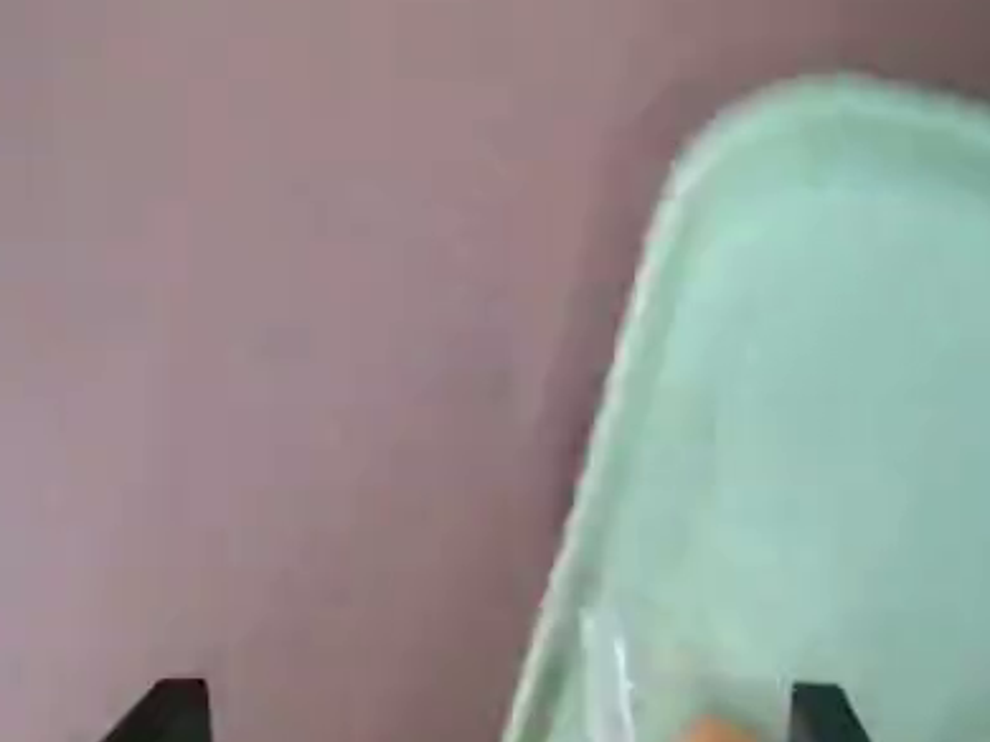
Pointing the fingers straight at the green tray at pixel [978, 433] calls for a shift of 9.7 cm to the right and 3.2 cm up.
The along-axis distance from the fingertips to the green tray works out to 5.9 cm.
